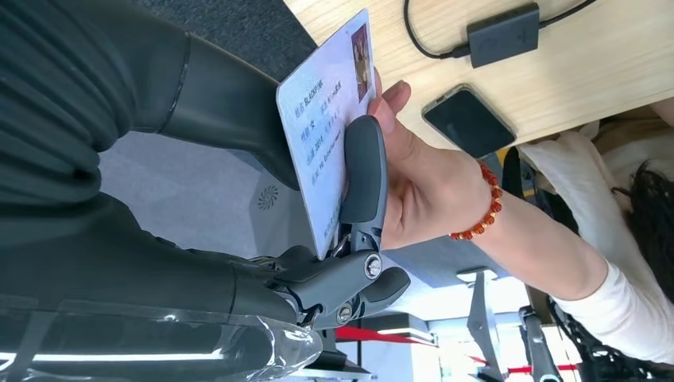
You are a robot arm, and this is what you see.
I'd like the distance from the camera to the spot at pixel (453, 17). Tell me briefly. 15 in, roughly.
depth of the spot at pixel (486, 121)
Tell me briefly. About 19 in from the camera.
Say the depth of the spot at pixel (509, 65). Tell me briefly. It's 17 in away.
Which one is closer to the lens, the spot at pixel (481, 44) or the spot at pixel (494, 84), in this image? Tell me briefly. The nearer one is the spot at pixel (481, 44).
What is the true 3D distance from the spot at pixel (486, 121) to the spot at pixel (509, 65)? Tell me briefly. It comes to 3 in.
